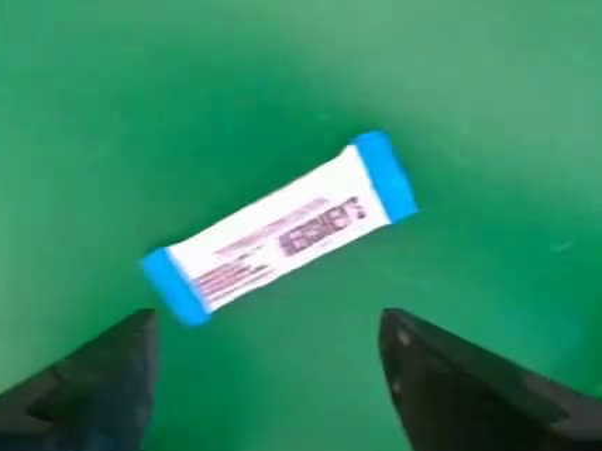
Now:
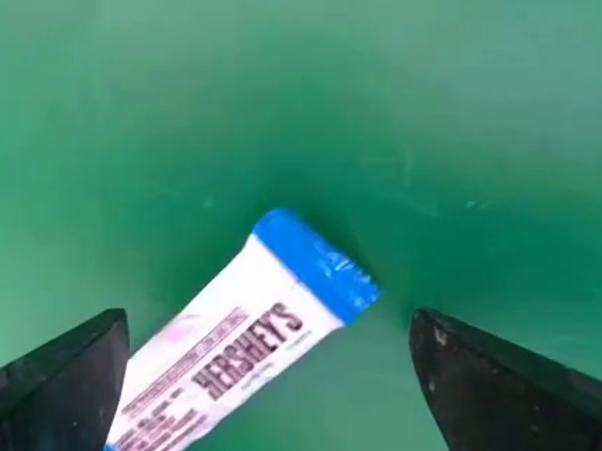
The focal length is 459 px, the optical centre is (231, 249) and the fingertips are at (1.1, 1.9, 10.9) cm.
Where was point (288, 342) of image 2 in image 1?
[351, 226]
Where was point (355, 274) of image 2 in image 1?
[406, 191]
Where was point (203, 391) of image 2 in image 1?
[280, 249]
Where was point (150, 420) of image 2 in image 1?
[232, 264]
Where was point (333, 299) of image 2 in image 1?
[389, 204]
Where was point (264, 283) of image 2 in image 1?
[348, 181]
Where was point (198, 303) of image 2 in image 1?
[294, 186]
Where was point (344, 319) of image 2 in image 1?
[391, 220]
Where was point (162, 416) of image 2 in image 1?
[242, 263]
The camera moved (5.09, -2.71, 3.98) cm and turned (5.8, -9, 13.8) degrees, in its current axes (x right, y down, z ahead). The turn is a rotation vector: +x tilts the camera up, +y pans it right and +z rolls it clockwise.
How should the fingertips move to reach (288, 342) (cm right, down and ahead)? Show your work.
Match in image 1: (351, 226)
Lens distortion: small
Without the rotation = (351, 226) rotated by (-5.8, 9, -13.8) degrees = (427, 234)
Disparity in x = 427 - 288 = 139 px
Pixels from centre = 427 - 231 = 196 px
Depth = (focal length · move right - pixels from centre · move ahead) / disparity = (459 · 5.09 - 196 · 3.98) / 139 = (2336.31 - 780.08) / 139 = 1556.23 / 139 = 11.2 cm
Right of the camera = (x - centre x) · depth / focal length = (288 - 231) · 11.2 / 459 = 1.4 cm
Down from the camera = (y - centre y) · depth / focal length = (342 - 249) · 11.2 / 459 = 2.3 cm
Offset = (right, down, depth) - fingertips = (1.4, 2.3, 11.2) - (1.1, 1.9, 10.9) = (0.3, 0.4, 0.3) cm
Between the fingers? yes
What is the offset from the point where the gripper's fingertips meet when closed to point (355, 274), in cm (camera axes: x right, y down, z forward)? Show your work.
Match in image 1: (406, 191)
Lens distortion: small
Without the rotation = (406, 191) rotated by (-5.8, 9, -13.8) degrees = (476, 184)
Disparity in x = 476 - 355 = 121 px
Pixels from centre = 476 - 231 = 245 px
Depth = (focal length · move right - pixels from centre · move ahead) / disparity = (459 · 5.09 - 245 · 3.98) / 121 = (2336.31 - 975.1) / 121 = 1361.21 / 121 = 11.2 cm
Right of the camera = (x - centre x) · depth / focal length = (355 - 231) · 11.2 / 459 = 3.0 cm
Down from the camera = (y - centre y) · depth / focal length = (274 - 249) · 11.2 / 459 = 0.6 cm
Offset = (right, down, depth) - fingertips = (3.0, 0.6, 11.2) - (1.1, 1.9, 10.9) = (1.9, -1.3, 0.3) cm
Between the fingers? maybe
